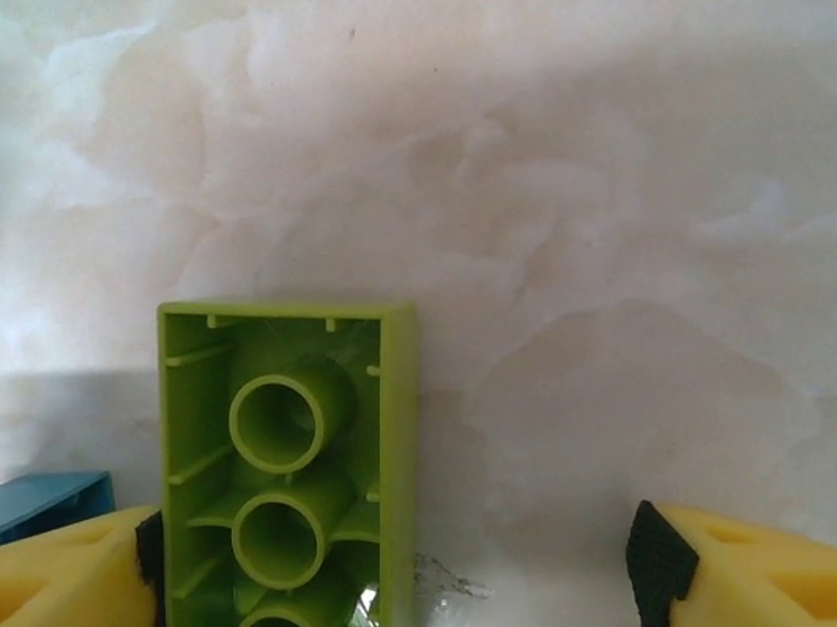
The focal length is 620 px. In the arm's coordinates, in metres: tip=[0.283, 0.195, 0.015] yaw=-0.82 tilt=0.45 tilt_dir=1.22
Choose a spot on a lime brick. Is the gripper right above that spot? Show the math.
Lime brick: pixel (287, 468)
Where the gripper would land: (409, 535)
Offset right in the image ≈ -0.015 m
Offset up in the image ≈ 0.012 m
Image right, in the arm's axes = (cos(yaw), sin(yaw)) = (cos(-0.82), sin(-0.82)) = (0.682, -0.731)
Image up, in the arm's axes = (-sin(yaw), cos(yaw)) = (0.731, 0.682)
Move = offset right · image right + offset up · image up = -0.015 · (0.682, -0.731) + 0.012 · (0.731, 0.682) = (-0.001, 0.019) m
Target = tip + move = (0.283, 0.195) + (-0.001, 0.019) = (0.282, 0.214) m
Distance to move = √((-0.001)² + 0.019²) = 0.019 m
Lined up (within 0.02 m)? 0.019 < 0.02, so yes
